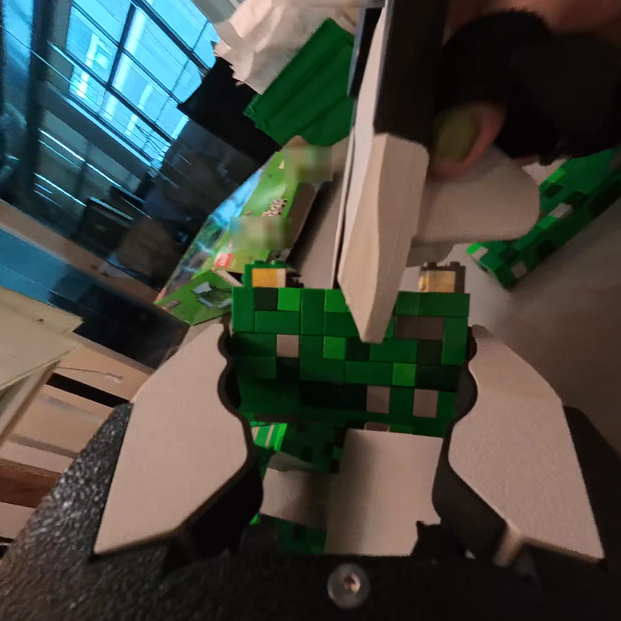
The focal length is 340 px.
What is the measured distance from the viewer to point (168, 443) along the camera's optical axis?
0.076m

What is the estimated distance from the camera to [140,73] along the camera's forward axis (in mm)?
4713

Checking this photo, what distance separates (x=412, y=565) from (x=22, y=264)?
430.9cm

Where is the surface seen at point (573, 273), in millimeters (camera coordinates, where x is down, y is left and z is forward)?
(-18, -135, 165)

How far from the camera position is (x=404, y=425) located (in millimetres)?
113

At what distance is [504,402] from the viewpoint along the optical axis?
3.18 inches

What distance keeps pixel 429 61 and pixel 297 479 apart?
234 millimetres

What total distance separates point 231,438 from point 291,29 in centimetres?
54.1

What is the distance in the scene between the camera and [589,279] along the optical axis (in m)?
0.157

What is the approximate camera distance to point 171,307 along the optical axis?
628mm

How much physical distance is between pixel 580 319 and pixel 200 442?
0.170 meters

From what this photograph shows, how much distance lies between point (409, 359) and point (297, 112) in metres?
0.598

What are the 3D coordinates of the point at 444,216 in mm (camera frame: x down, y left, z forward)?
(-27, -40, 100)

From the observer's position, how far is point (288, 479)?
23.8cm

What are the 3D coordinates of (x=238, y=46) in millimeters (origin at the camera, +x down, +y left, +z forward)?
(-359, 94, 534)

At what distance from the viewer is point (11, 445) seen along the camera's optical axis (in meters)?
2.976

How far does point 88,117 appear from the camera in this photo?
4.716 m
